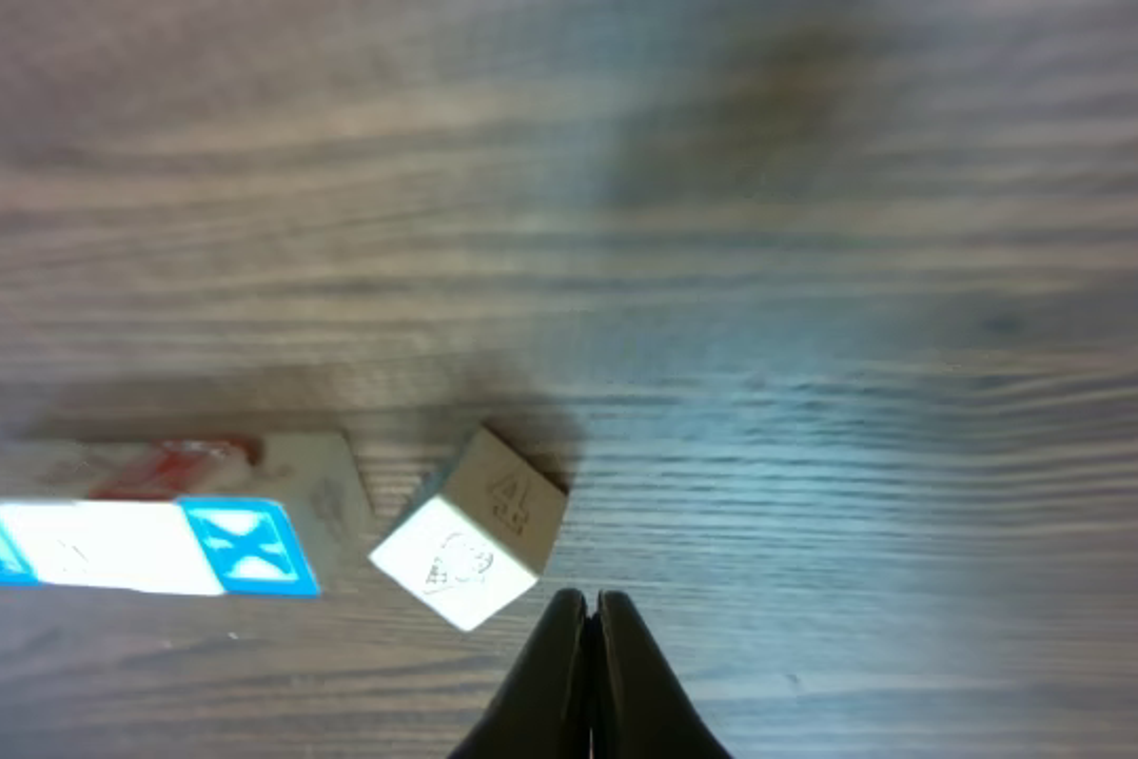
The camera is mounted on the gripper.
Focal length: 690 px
Edge to edge, how wide is the white ice-cream block at (464,551)? I need it in inches. Leave out the unit.
1.2
Looking at this photo, what's the depth of the white ice-cream block at (464,551)? I need it in inches. Leave out the unit.
5.9
